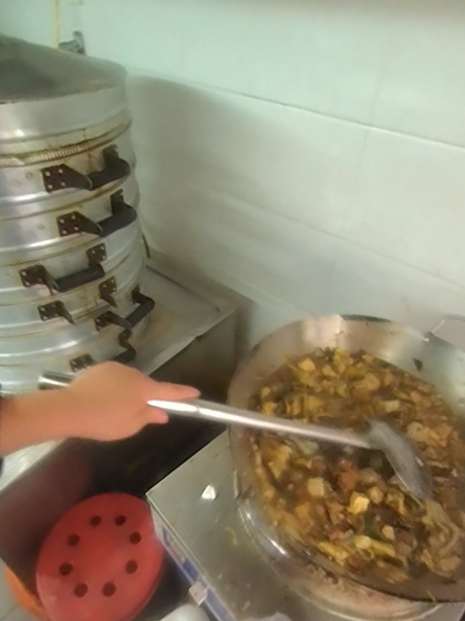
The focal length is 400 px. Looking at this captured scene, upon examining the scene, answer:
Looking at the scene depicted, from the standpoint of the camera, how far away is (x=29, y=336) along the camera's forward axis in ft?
3.266

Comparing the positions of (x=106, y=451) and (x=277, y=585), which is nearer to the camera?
(x=277, y=585)

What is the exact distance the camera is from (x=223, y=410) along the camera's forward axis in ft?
1.793

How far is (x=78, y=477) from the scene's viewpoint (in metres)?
1.055

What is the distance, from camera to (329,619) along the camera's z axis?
0.612m

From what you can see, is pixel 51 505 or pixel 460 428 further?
pixel 51 505

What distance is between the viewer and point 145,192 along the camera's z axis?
156.8 centimetres

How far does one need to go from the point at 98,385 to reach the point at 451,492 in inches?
22.17

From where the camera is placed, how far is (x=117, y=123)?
0.919 metres

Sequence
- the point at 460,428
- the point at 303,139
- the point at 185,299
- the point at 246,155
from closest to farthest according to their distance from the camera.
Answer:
the point at 460,428 < the point at 303,139 < the point at 246,155 < the point at 185,299

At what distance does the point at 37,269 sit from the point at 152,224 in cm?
80.7

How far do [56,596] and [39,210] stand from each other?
90.4cm

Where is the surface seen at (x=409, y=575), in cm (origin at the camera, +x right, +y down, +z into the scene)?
(22.7, 34.0, 51.5)

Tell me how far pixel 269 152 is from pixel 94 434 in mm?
1043

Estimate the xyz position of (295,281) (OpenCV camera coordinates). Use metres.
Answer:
(0.214, -0.099, 1.365)

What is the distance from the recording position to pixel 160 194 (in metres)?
1.546

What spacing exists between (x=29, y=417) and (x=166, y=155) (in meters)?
1.237

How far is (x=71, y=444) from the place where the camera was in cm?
102.2

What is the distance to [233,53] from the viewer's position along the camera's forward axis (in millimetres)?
1575

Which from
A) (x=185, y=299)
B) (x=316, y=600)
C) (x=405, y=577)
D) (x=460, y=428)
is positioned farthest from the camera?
(x=185, y=299)

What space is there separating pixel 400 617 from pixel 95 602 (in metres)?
0.722

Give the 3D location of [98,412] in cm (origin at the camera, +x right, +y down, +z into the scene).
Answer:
(-15.0, 11.4, 44.9)
